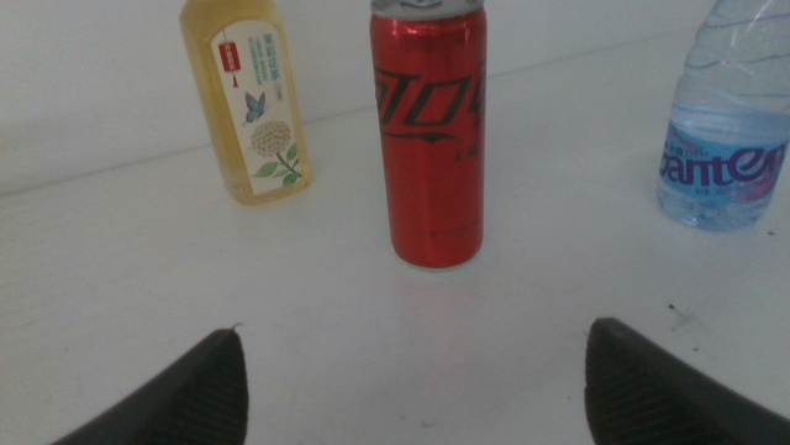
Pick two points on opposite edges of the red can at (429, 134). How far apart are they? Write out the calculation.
Real size ~ 5.4 cm
Edges: (380, 134), (484, 134)
Size in pixels = 484 - 380 = 104 px
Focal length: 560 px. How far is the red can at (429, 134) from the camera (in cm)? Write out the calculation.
Distance from the camera = focal length * real size / size in pixels = 560 * 5.4 / 104 = 29.1 cm
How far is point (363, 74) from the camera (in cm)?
54.7
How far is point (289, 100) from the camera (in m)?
0.382
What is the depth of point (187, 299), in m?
0.332
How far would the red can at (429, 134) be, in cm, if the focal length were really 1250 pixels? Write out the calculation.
Distance from the camera = focal length * real size / size in pixels = 1250 * 5.4 / 104 = 64.9 cm
